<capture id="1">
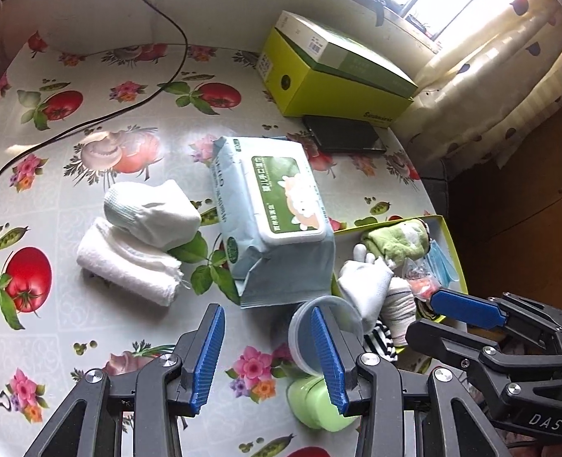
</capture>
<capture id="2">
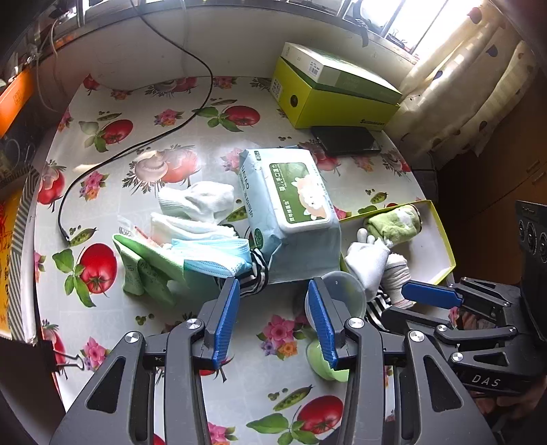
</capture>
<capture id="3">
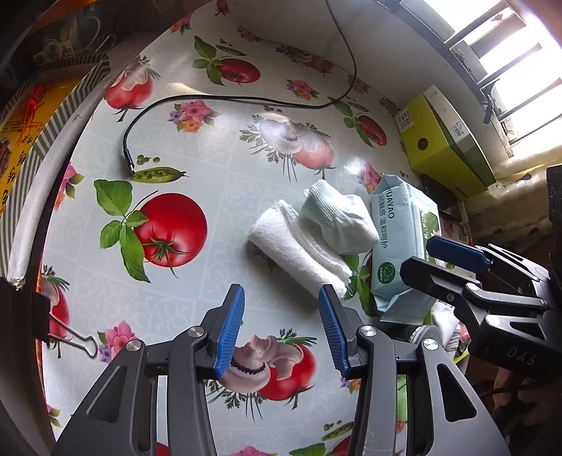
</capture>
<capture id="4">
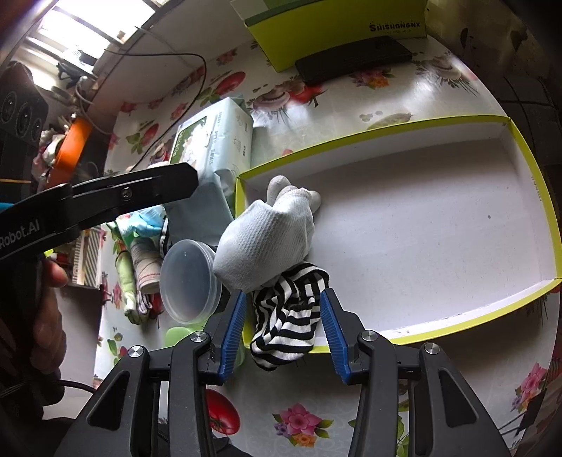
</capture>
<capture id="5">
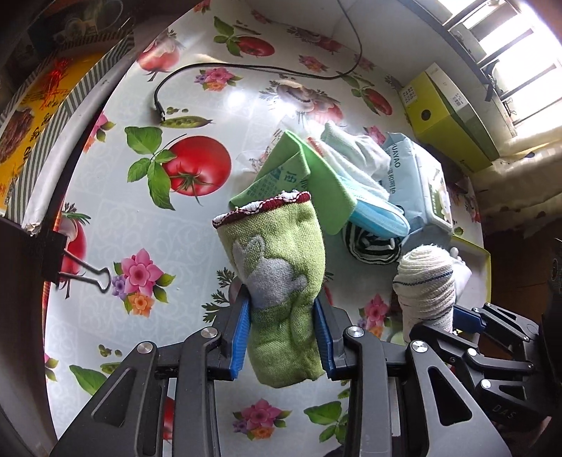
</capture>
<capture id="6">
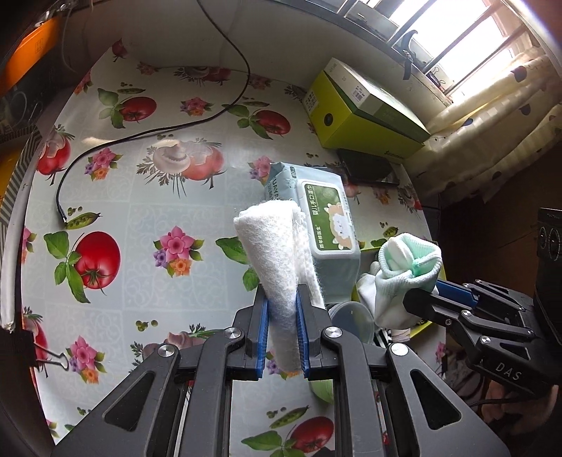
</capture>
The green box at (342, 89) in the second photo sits 30.0 centimeters from the camera.
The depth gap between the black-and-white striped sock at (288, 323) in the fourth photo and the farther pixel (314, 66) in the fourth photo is 8.9 centimeters.
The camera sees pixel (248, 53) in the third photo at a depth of 26.7 centimeters.
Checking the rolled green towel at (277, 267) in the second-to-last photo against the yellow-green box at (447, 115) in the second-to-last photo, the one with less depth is the rolled green towel.
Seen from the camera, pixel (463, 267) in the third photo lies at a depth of 12.7 centimeters.
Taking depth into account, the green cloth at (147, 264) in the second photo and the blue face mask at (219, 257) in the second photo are 8.0 centimeters apart.
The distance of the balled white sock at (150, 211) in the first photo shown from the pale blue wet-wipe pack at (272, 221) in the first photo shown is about 10.2 centimeters.
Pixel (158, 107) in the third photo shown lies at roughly 19.0 centimeters from the camera.
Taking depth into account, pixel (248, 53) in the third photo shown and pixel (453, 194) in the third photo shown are 53.5 centimeters apart.
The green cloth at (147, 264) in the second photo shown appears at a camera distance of 18.2 centimeters.
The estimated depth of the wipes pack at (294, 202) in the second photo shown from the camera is 22.3 centimeters.
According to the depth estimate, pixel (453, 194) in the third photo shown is 39.2 centimeters from the camera.
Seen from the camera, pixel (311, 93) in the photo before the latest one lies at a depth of 27.2 centimeters.
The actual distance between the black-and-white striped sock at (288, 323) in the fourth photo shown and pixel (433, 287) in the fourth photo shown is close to 11.2 centimeters.
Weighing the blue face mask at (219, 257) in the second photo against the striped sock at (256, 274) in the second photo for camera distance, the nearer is the blue face mask.
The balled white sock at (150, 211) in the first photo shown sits 19.0 centimeters from the camera.
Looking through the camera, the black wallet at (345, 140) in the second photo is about 38.3 centimeters away.
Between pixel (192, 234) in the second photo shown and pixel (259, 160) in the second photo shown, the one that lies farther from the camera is pixel (259, 160) in the second photo shown.
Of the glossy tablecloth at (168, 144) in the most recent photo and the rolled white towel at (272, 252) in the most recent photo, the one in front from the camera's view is the rolled white towel.
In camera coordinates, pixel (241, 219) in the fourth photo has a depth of 15.4 centimeters.
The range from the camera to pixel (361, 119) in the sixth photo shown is 31.5 centimeters.
